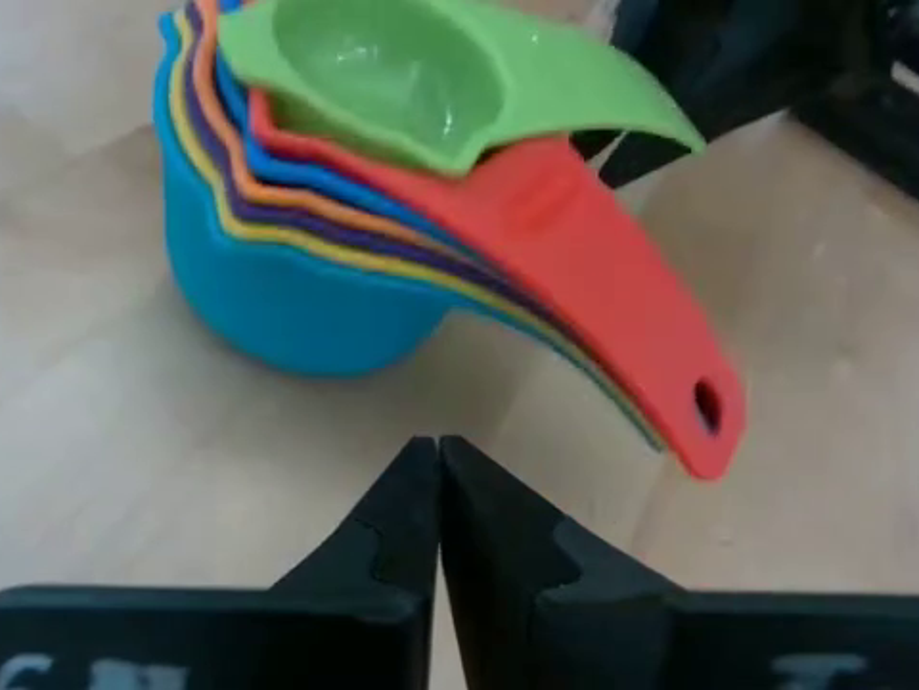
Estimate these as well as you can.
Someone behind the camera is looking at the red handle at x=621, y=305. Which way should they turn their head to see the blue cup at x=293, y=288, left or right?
left
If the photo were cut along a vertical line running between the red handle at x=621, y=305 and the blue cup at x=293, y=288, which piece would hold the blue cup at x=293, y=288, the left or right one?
left
